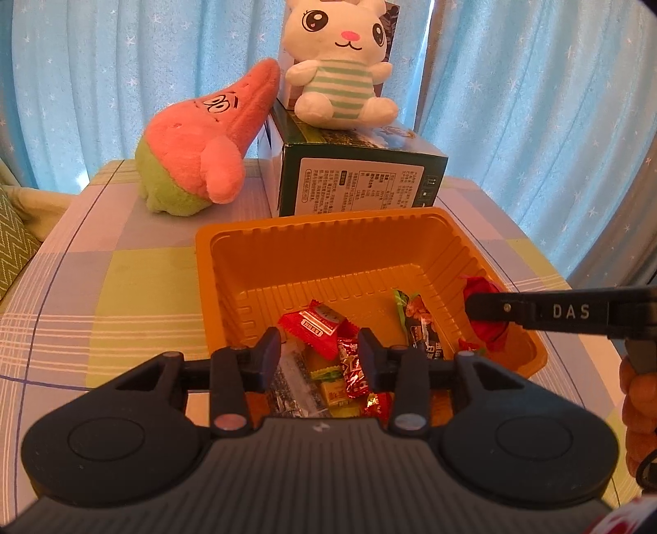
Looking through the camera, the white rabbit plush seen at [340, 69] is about 27.0 cm away.
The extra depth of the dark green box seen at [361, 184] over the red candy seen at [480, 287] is 14.2 cm.
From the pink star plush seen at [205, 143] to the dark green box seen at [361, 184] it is 18.5 cm.
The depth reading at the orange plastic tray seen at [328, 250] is 29.9 cm.
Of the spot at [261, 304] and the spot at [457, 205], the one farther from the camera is the spot at [457, 205].
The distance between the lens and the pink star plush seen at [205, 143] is 31.7 cm.
